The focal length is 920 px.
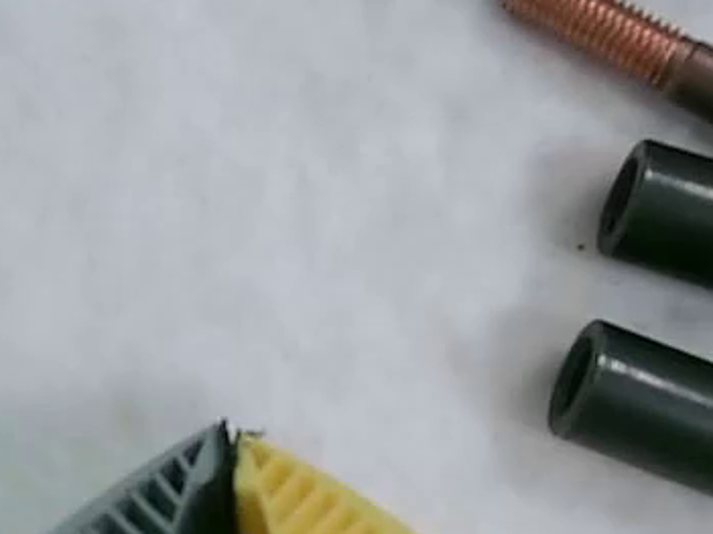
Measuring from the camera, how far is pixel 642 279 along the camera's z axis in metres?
0.15

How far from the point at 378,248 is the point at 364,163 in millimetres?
14

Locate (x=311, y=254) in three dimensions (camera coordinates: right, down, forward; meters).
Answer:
(-0.007, -0.002, 0.145)

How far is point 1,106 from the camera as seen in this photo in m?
0.15

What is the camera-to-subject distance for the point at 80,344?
142 millimetres

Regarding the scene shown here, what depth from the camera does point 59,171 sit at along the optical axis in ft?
0.48

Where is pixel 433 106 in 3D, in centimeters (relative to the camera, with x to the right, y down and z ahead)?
(1.2, -2.6, 15.1)

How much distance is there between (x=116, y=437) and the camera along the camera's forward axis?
13.9cm

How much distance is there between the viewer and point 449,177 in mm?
148

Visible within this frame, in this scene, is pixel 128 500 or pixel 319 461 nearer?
pixel 128 500

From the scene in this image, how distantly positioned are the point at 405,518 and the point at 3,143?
0.290ft

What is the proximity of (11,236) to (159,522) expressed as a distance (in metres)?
0.06

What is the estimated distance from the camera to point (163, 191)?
147mm

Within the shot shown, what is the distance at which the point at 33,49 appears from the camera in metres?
0.15

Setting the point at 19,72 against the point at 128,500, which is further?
the point at 19,72

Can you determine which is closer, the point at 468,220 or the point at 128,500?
the point at 128,500

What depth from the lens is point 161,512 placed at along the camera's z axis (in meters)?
0.11

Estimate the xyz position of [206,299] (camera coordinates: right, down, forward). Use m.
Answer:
(-0.024, 0.005, 0.144)

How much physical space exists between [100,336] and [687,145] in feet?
0.32

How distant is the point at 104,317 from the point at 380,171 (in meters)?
0.05

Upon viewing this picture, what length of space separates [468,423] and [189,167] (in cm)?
6.0
